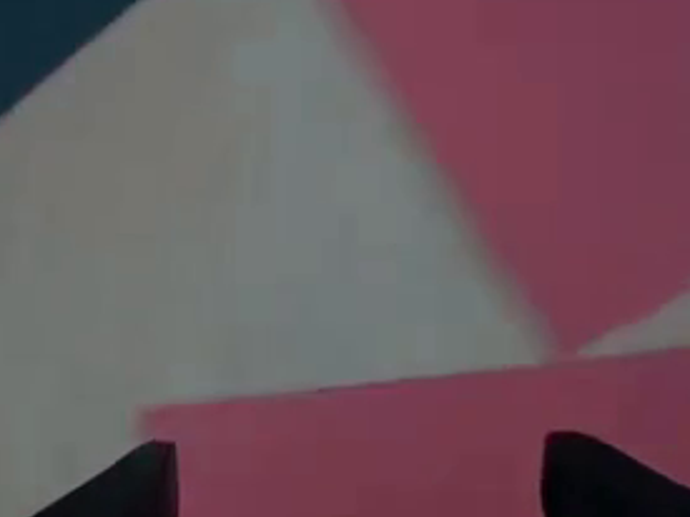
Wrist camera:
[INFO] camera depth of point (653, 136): 17.4cm.
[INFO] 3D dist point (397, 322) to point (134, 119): 8.3cm.
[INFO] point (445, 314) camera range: 17.5cm.
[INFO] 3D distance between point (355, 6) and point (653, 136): 7.2cm.
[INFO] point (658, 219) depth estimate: 17.0cm.
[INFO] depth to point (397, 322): 17.7cm.
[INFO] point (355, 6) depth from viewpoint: 19.4cm.
